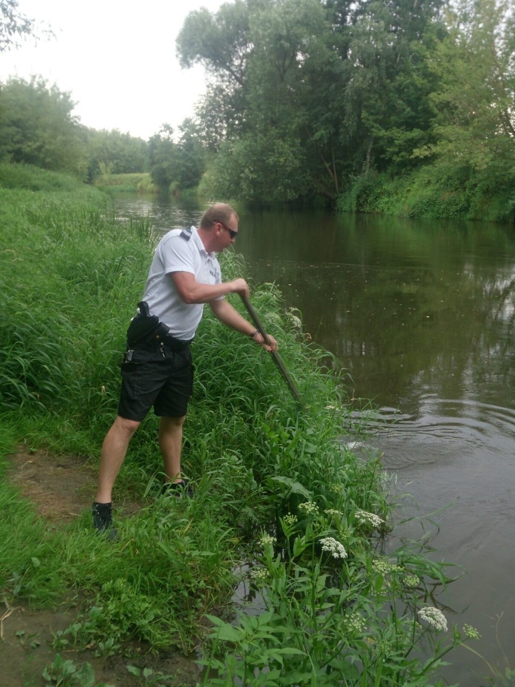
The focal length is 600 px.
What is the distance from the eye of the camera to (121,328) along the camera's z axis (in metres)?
5.17

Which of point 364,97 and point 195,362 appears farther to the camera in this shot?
point 364,97

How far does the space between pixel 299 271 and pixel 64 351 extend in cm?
986

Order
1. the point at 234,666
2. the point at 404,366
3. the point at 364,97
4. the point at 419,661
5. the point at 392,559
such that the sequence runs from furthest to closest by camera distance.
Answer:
the point at 364,97
the point at 404,366
the point at 392,559
the point at 419,661
the point at 234,666

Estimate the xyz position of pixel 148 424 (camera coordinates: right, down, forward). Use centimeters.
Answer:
(-79, 58, 437)

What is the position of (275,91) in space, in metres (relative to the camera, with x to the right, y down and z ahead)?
(1.04, -14.75, 35.25)

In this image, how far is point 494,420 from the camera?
6031 millimetres

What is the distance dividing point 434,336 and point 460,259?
761cm

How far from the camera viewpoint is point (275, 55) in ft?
111

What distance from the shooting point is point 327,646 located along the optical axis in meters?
2.46

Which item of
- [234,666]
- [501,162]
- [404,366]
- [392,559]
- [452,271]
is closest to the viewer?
[234,666]

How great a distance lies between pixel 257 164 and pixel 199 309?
3406 centimetres

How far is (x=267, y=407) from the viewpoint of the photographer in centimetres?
475

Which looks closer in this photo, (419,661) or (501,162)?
(419,661)

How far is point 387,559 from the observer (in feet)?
11.1

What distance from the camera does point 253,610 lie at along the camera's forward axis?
9.96 feet

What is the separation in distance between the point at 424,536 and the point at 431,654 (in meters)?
1.01

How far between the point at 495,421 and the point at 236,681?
172 inches

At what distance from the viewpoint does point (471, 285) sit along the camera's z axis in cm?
1257

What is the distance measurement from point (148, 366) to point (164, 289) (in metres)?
0.43

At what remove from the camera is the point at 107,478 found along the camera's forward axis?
325 centimetres

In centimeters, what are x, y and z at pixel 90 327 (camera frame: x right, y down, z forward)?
(-147, -14, 534)

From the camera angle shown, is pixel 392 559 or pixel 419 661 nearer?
pixel 419 661
